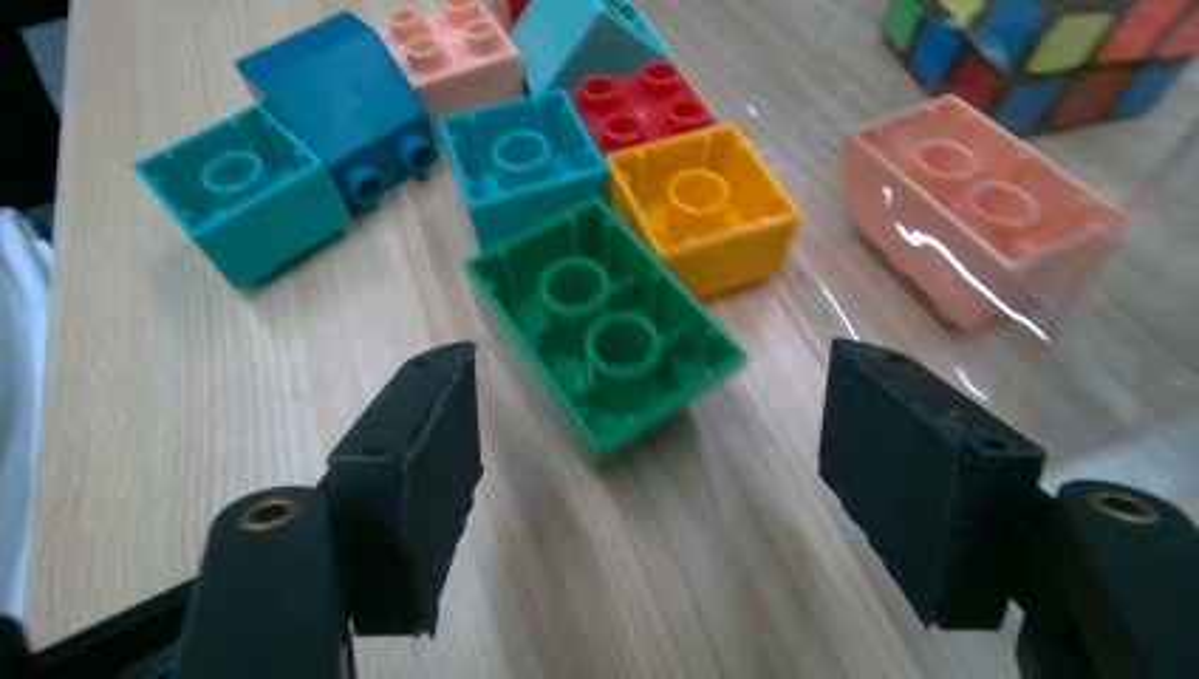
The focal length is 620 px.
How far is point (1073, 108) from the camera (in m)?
0.16
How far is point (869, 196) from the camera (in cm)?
14.1
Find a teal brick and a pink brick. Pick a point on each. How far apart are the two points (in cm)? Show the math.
Teal brick: at (521, 162), depth ≈ 14.5 cm
Pink brick: at (977, 213), depth ≈ 12.4 cm
Gap in the image plane ≈ 9.6 cm
Depth gap = 14.5 − 12.4 = 2.1 cm
Straight-line distance = √(gap in the image plane² + depth gap²) = √(9.6² + 2.1²) = 9.8 cm
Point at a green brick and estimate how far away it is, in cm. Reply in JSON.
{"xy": [606, 326], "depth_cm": 11.1}
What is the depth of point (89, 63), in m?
0.20
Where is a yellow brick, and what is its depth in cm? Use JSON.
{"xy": [699, 205], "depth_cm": 13.9}
